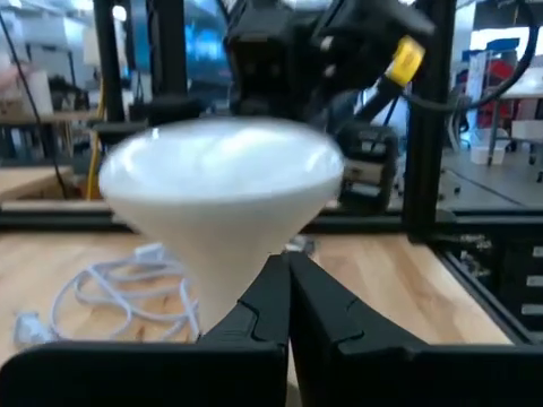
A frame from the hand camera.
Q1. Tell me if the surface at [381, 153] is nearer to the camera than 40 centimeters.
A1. yes

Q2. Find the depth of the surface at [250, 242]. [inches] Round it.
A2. Roughly 5 inches.

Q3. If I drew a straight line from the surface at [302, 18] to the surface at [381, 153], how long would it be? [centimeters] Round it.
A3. Estimated: 10 centimeters.

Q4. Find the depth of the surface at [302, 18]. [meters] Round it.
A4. Around 0.23 meters.

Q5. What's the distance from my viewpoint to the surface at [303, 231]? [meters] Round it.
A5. About 0.55 meters.

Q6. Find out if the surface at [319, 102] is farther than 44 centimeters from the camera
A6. no

